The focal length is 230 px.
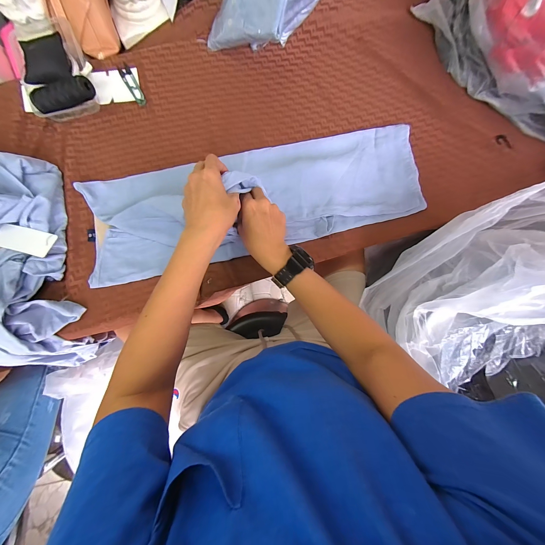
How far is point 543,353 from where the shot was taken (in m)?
0.346

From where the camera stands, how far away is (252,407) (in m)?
0.290

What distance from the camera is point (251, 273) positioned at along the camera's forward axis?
0.482 meters

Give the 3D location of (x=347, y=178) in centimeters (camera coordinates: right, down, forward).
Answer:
(15.7, -19.6, 48.4)

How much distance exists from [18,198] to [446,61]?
0.880m

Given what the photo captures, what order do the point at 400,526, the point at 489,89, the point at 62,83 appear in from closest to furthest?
the point at 400,526, the point at 62,83, the point at 489,89

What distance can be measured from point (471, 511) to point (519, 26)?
0.643m

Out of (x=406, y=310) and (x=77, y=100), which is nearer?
(x=406, y=310)

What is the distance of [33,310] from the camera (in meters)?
0.414

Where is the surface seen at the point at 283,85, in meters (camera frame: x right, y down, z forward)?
(0.025, -0.413, 0.516)

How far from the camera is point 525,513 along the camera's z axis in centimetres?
13.5

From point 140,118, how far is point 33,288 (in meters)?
0.390

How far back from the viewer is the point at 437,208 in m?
0.484

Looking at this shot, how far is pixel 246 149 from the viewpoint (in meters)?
0.494

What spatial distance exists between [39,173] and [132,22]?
39.4 centimetres

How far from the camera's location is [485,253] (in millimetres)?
407

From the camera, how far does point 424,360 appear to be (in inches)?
14.35

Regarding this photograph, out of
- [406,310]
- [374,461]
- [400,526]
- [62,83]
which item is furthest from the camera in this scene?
[62,83]

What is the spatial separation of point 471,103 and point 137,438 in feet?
2.666

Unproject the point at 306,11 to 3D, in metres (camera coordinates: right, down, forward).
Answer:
(0.070, -0.536, 0.478)

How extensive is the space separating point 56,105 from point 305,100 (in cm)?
49.2

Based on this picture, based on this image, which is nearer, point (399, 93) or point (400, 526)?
point (400, 526)

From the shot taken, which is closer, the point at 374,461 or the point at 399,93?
the point at 374,461
